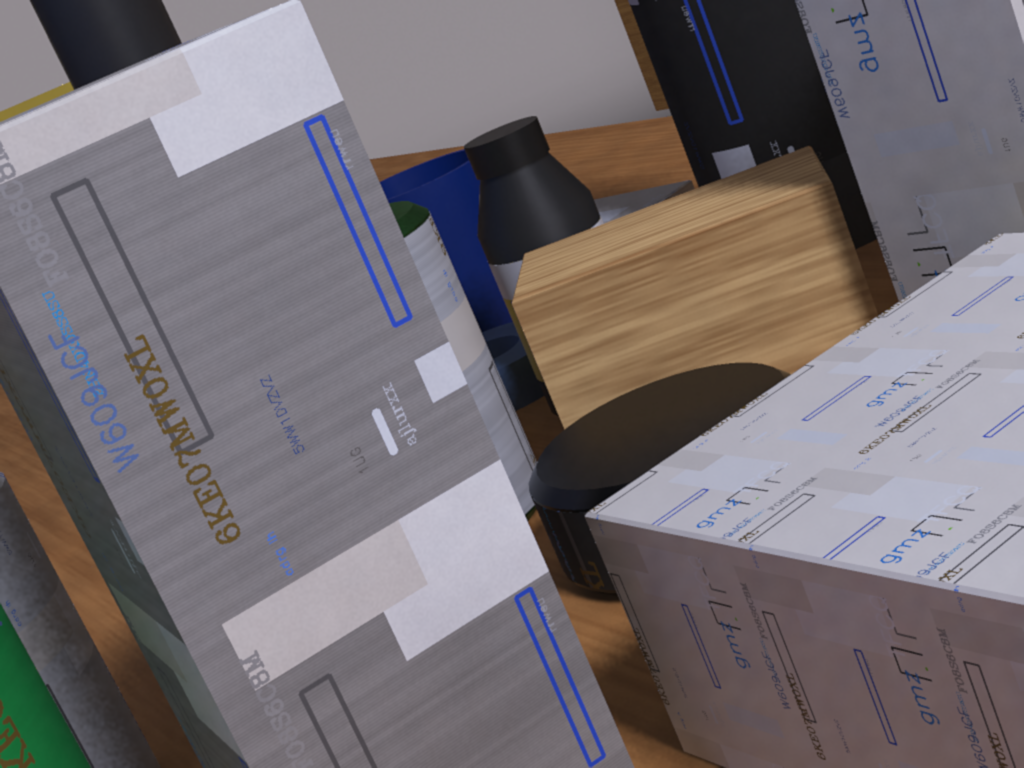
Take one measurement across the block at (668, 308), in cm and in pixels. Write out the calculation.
Real span ≈ 11.0 cm
Edges: (536, 359), (851, 240)
Apparent span = √((851 - 536)² + (359 - 240)²) = 337 px
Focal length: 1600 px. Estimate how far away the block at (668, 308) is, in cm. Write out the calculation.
Depth = focal length × real span / apparent span = 1600 × 11.0 / 337 = 52.2 cm
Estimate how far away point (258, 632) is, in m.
0.298
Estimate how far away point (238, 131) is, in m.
0.288
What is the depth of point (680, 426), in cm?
45.6
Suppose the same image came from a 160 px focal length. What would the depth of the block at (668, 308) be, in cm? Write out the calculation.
Depth = focal length × real span / apparent span = 160 × 11.0 / 337 = 5.2 cm
